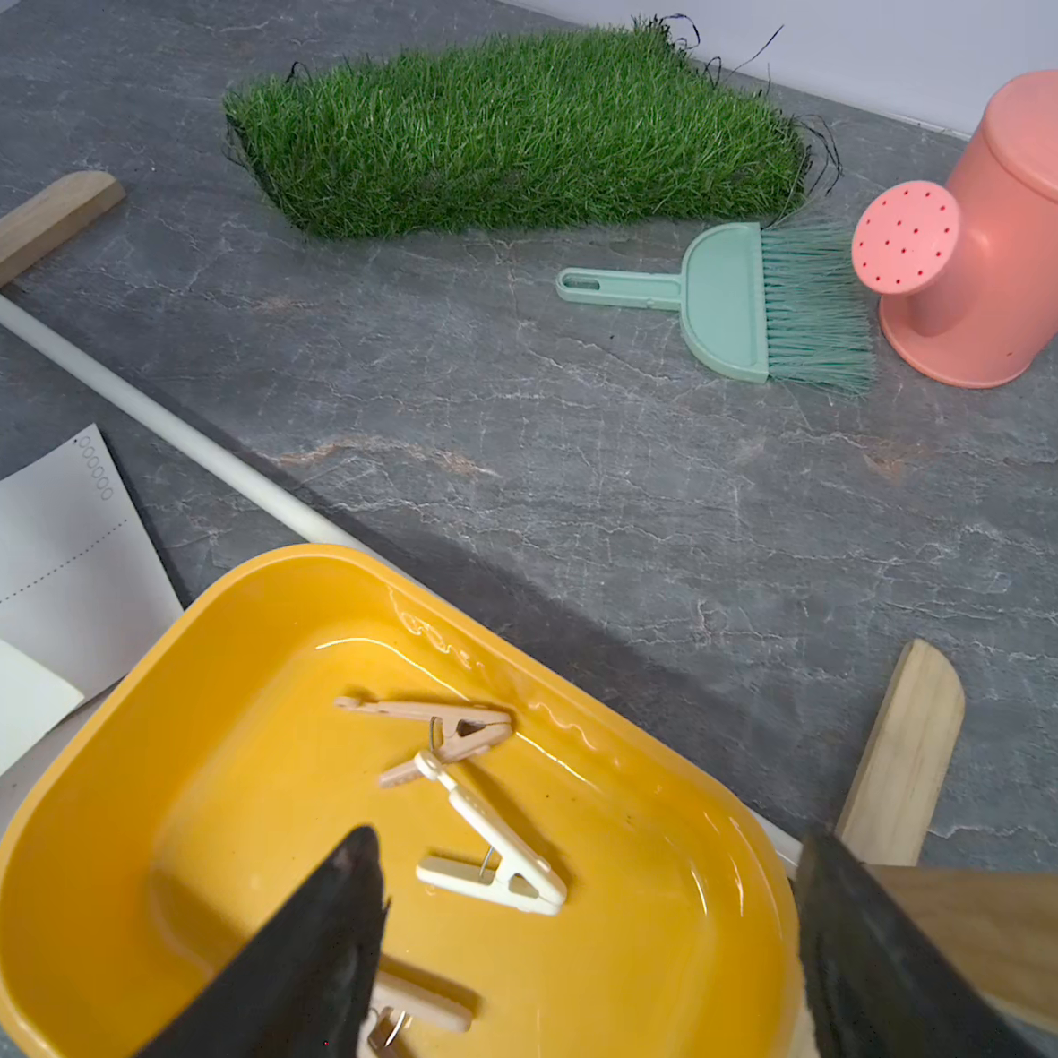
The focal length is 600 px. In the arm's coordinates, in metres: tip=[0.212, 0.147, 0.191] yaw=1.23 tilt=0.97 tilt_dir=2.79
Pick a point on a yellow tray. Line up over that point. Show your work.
Yellow tray: at (110, 838)
Where the gripper would land: (582, 873)
Gap right in the image ≈ -0.178 m
Gap up in the image ≈ 0.010 m
Image right, in the arm's axes = (cos(yaw), sin(yaw)) = (cos(1.23), sin(1.23)) = (0.334, 0.942)
Image up, in the arm's axes = (-sin(yaw), cos(yaw)) = (-0.942, 0.334)
Move = gap right × image right + gap up × image up = -0.178 × (0.334, 0.942) + 0.010 × (-0.942, 0.334) = (-0.069, -0.164) m
Goal = tip + move = (0.212, 0.147) + (-0.069, -0.164) = (0.143, -0.017) m
Distance to move = √((-0.069)² + (-0.164)²) = 0.178 m
Lined up already (within 0.02 m)? 0.178 ≥ 0.02, so no
